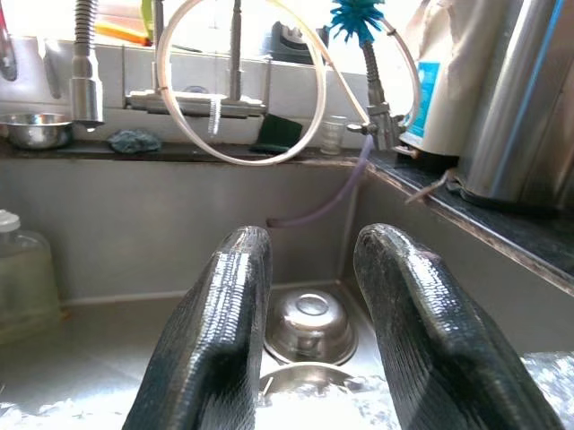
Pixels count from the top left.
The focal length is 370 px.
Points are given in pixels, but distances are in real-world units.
The distance from the spot at pixel x=265, y=406 to the spot at pixel x=90, y=53 is 29.5 centimetres.
From the viewpoint of this photo, the spot at pixel x=11, y=240 is 41.4 centimetres away.
Relative to the camera, the small steel bowl at x=310, y=324 sits at a depth of 48.7 centimetres.
